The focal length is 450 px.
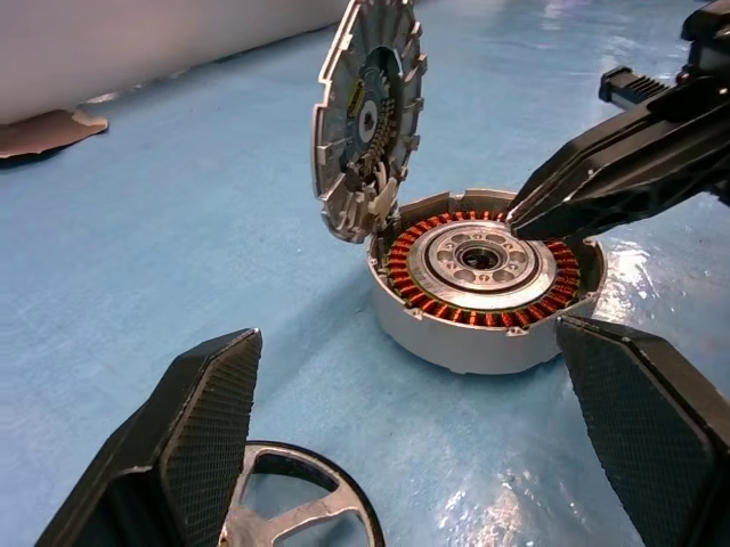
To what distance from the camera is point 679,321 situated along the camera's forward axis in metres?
0.208

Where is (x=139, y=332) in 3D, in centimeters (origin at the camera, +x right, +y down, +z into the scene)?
(-11.2, 2.6, 22.3)

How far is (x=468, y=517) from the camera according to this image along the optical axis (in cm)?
14.6

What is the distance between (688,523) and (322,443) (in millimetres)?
123

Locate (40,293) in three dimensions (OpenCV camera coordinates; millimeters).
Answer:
(-180, 8, 247)

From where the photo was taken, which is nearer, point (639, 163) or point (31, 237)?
point (639, 163)

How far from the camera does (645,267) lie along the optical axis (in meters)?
0.236

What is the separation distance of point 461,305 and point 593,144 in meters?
0.071

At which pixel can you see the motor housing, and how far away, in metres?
[479, 275], 0.179 metres

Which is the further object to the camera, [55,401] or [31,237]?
[31,237]

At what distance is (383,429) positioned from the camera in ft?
0.570

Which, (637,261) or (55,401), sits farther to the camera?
(637,261)

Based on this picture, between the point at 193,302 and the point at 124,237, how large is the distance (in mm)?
87

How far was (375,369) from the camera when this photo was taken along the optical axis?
197mm

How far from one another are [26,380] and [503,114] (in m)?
0.383

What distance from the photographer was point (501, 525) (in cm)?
14.3

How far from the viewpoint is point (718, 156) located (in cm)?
13.6

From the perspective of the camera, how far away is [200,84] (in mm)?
477
